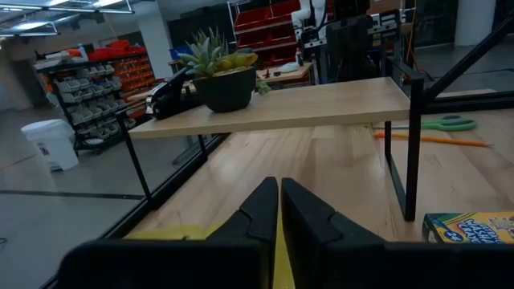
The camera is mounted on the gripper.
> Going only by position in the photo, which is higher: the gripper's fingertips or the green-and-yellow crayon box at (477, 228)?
The gripper's fingertips
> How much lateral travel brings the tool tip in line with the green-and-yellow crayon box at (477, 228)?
Right by 0.222m
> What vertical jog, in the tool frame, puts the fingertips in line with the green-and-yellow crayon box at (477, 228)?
Down by 0.120m
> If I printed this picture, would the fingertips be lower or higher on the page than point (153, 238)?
Higher
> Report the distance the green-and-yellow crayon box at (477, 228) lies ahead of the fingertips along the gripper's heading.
0.133m
